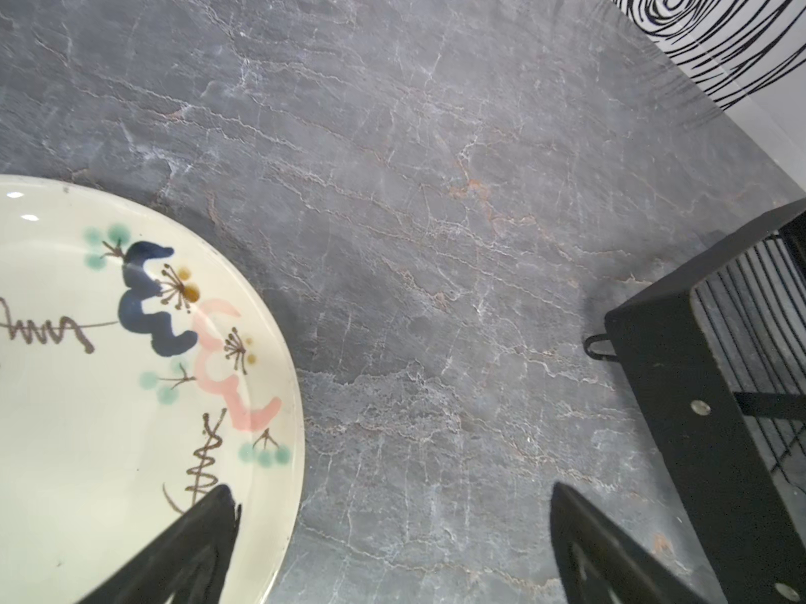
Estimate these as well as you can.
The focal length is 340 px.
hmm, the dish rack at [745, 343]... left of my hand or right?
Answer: Right.
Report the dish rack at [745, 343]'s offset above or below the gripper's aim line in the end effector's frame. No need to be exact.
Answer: 0.07 m down.
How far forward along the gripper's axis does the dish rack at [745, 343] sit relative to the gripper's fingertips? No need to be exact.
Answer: Around 0.19 m.
